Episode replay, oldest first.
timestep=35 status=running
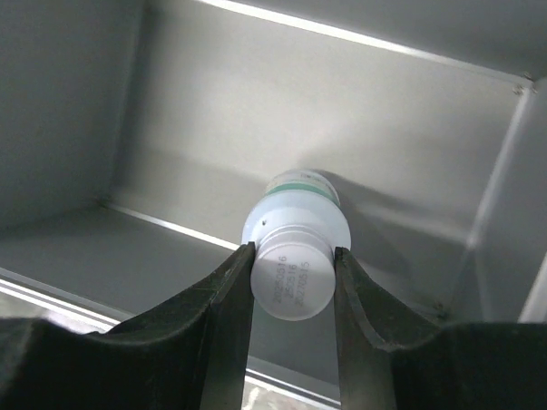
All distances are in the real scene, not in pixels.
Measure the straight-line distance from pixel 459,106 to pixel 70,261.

22.3 centimetres or so.

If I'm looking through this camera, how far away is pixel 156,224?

Close to 27.9 centimetres.

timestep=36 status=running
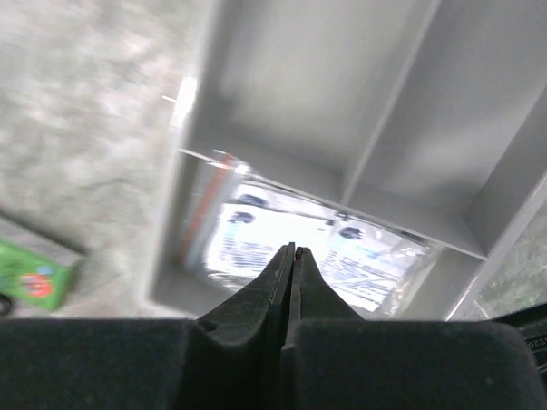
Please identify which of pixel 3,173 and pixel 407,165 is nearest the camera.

Closer: pixel 407,165

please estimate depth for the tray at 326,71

16.7 centimetres.

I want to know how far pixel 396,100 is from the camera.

It's 16.8 centimetres away.

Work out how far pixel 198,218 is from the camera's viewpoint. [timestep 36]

Roughly 20.4 centimetres from the viewpoint.

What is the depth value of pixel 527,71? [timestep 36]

15.5 centimetres.

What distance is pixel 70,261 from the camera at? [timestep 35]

It's roughly 19.8 centimetres from the lens.

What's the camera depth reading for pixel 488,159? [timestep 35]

I'd estimate 22.1 centimetres.

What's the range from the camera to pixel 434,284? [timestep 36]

About 19.3 centimetres from the camera.

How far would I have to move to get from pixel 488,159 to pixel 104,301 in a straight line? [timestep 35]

Straight line: 21.4 centimetres.

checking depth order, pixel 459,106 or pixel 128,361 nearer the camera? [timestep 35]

Pixel 128,361 is closer to the camera.

